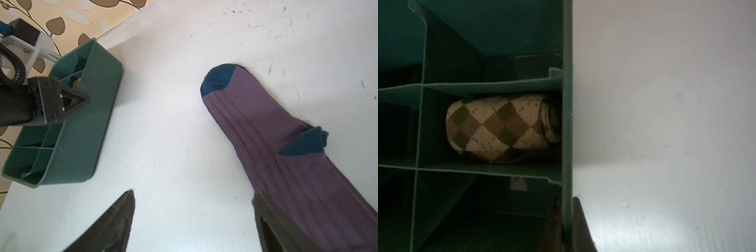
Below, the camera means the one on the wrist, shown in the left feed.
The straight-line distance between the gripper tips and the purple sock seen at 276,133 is 13.9 cm.
